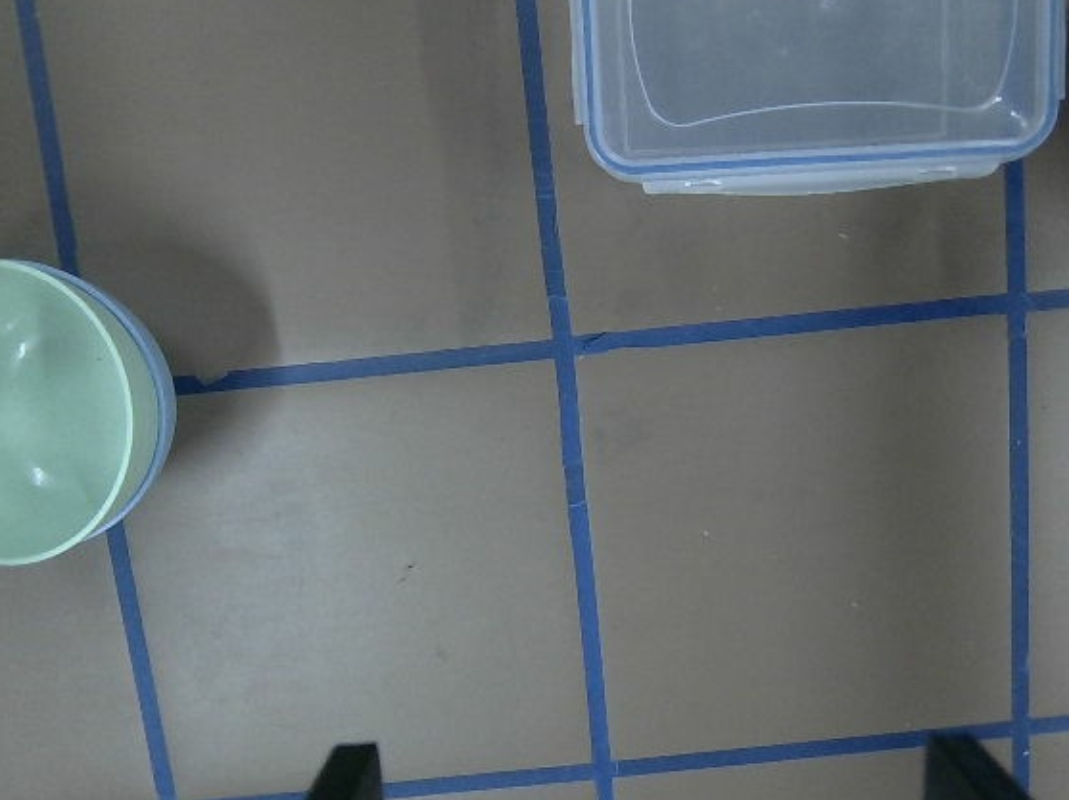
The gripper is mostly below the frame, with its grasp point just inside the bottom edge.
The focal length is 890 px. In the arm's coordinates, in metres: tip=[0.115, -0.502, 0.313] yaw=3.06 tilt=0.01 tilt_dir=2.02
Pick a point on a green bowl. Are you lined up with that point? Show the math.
Green bowl: at (64, 407)
Where the gripper would land: (602, 483)
Error right in the image: about -0.275 m
Error up in the image: about 0.046 m
Image right, in the arm's axes = (cos(yaw), sin(yaw)) = (cos(3.06), sin(3.06)) = (-0.997, 0.082)
Image up, in the arm's axes = (-sin(yaw), cos(yaw)) = (-0.082, -0.997)
Move = error right * image right + error up * image up = -0.275 * (-0.997, 0.082) + 0.046 * (-0.082, -0.997) = (0.270, -0.068) m
Target = tip + move = (0.115, -0.502) + (0.270, -0.068) = (0.385, -0.570) m
Distance to move = sqrt(0.270^2 + (-0.068)^2) = 0.278 m
Lined up (within 0.02 m)? 0.278 >= 0.02, so no
